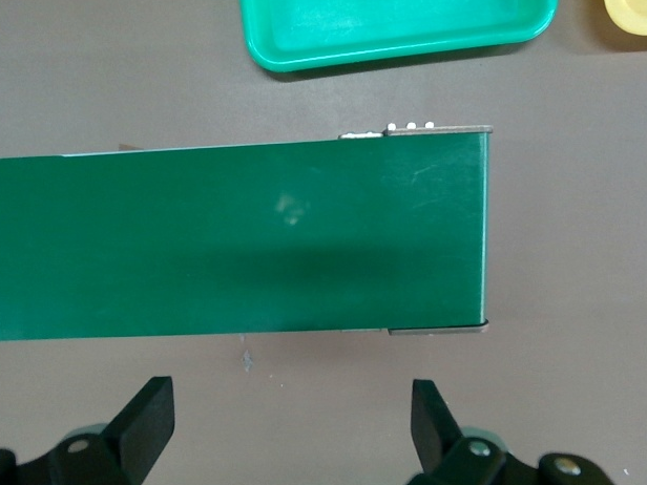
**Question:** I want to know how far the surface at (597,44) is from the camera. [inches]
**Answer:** I'd say 13.6 in.

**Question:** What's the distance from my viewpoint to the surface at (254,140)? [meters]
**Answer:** Estimated at 0.371 m.

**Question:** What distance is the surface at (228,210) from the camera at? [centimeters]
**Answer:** Around 31.3 cm.

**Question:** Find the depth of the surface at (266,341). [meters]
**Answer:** About 0.406 m.

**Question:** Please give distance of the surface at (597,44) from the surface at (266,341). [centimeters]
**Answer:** roughly 40.1 cm

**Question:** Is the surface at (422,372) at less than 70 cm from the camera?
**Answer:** Yes

